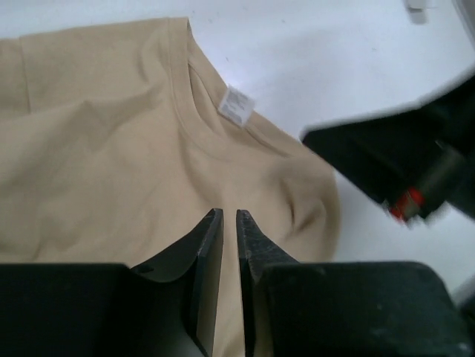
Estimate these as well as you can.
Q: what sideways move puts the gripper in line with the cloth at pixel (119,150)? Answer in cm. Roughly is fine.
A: My estimate is 10cm to the left.
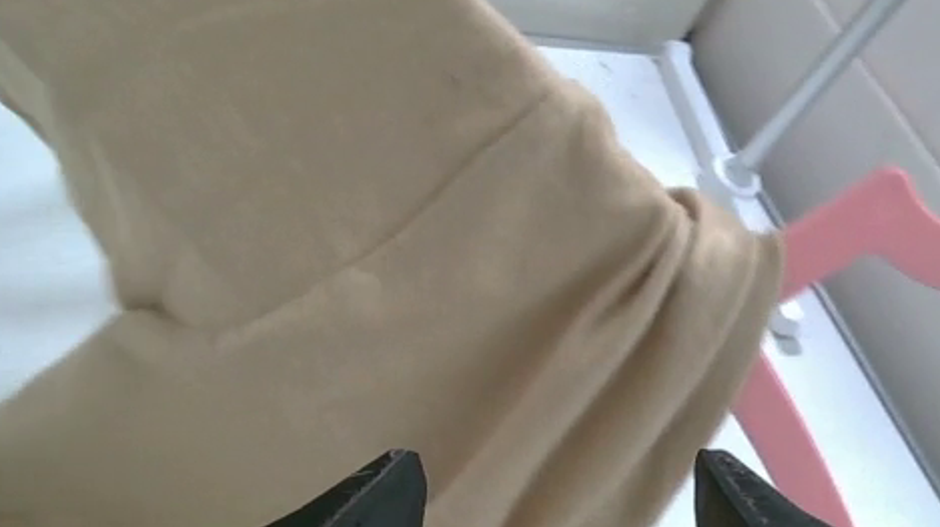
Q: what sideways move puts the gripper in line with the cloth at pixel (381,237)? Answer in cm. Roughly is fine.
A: My estimate is 5cm to the left.
